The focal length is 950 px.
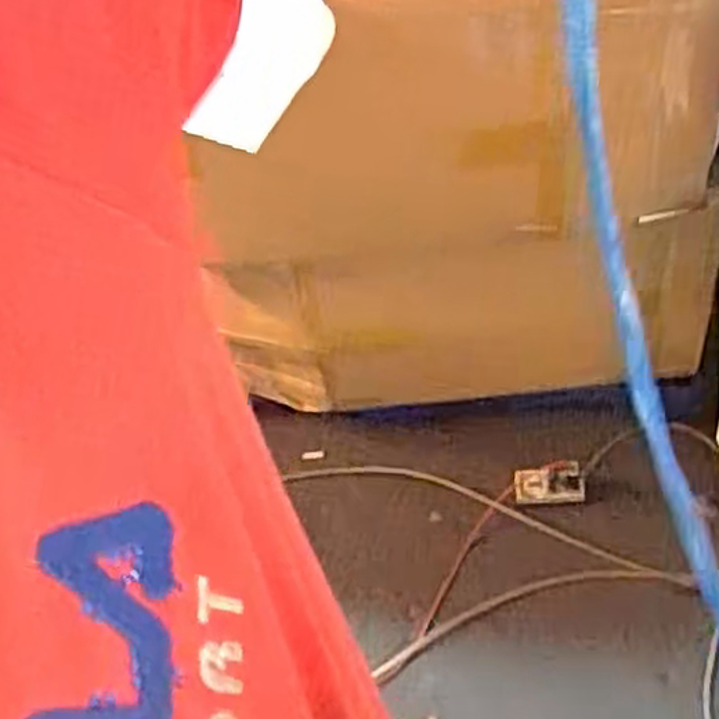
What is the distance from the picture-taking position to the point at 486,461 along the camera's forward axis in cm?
148.8

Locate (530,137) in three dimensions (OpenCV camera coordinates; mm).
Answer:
(212, -275, 1137)

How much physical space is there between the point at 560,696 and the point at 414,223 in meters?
0.68

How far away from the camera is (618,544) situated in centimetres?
140.5

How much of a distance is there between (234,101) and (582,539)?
2.799ft

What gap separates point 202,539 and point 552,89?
961mm

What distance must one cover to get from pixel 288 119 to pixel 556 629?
2.633 ft

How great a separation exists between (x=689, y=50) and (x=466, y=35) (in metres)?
0.28

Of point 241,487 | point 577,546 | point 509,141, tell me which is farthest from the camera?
point 577,546

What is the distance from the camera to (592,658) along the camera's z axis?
1328 mm

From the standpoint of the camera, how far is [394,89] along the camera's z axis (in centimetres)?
112.7

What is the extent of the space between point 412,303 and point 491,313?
4.69 inches

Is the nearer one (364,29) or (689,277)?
(364,29)

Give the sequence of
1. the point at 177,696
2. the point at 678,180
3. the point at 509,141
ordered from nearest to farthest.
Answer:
the point at 177,696 < the point at 509,141 < the point at 678,180

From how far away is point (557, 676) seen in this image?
132.1 centimetres

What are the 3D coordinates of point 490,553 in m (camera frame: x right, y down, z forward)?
(0.201, 0.290, 1.435)

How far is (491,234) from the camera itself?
127.3cm

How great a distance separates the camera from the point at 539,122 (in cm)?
111.2

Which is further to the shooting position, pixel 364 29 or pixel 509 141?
pixel 509 141

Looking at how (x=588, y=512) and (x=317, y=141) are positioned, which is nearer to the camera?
(x=317, y=141)

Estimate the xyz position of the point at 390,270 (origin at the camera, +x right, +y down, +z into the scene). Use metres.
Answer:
(0.048, -0.130, 1.354)

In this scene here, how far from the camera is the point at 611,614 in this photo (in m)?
1.36

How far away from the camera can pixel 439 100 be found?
112.4cm
